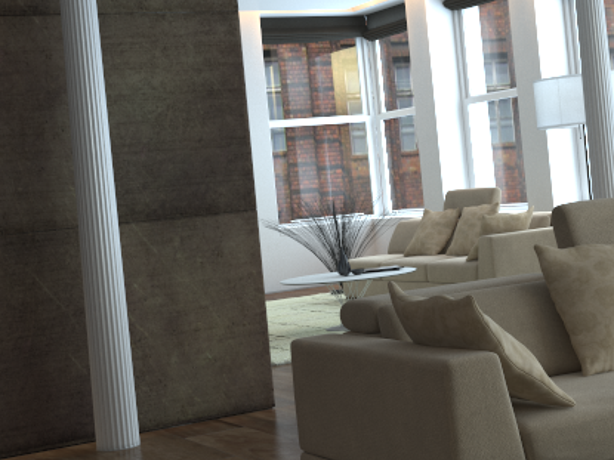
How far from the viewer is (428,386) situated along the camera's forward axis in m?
3.63

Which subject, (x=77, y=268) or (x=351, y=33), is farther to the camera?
(x=351, y=33)

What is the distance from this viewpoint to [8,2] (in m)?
6.12

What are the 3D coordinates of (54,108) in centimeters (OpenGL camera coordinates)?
(-117, 57, -620)

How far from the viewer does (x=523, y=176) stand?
1258 cm

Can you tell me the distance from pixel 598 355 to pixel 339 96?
10.9m

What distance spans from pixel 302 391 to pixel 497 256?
19.1 ft

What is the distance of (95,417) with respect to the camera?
6049 millimetres

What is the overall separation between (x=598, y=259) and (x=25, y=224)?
2850 millimetres

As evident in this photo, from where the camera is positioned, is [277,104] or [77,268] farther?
[277,104]

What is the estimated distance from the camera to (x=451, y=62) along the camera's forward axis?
1335cm

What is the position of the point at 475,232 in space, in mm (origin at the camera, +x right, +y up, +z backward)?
(1414, -25, -10940)

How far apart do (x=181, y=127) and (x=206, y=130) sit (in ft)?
0.43

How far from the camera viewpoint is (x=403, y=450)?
3.79 meters

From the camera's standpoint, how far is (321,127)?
14.8 m

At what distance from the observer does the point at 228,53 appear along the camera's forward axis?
6590mm

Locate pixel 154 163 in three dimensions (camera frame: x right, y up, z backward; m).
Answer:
(-0.73, 0.33, -6.42)

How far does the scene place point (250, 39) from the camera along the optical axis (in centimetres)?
1405

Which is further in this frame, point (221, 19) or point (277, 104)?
point (277, 104)

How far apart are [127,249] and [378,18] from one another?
885cm

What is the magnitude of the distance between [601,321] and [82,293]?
2.82 m
